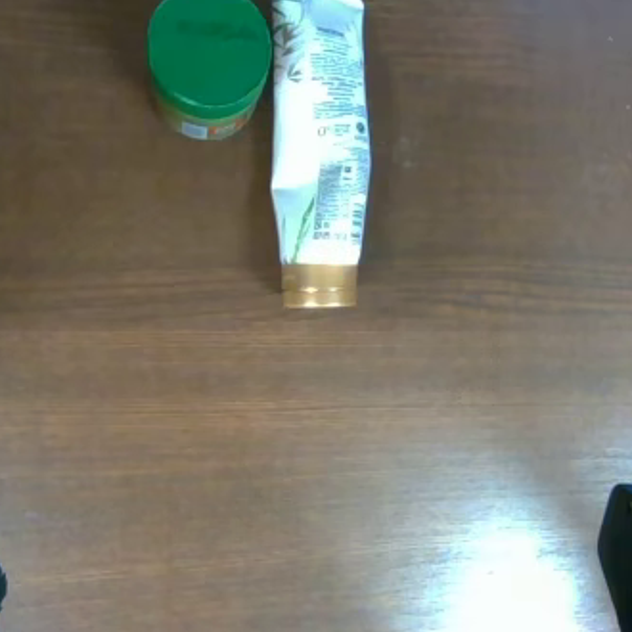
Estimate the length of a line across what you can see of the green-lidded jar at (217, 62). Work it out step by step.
Real span ≈ 6.5 cm
Edges: (148, 62), (270, 62)
Apparent span = 270 − 148 = 122 px
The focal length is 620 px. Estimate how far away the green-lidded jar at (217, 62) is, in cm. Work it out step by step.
Distance from the camera = focal length × real span ÷ apparent span = 620 × 6.5 ÷ 122 = 33.0 cm
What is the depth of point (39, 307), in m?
0.399
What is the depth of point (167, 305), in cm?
41.2
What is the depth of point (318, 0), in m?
0.393
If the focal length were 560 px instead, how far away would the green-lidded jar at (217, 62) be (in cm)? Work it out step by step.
Distance from the camera = focal length × real span ÷ apparent span = 560 × 6.5 ÷ 122 = 29.8 cm
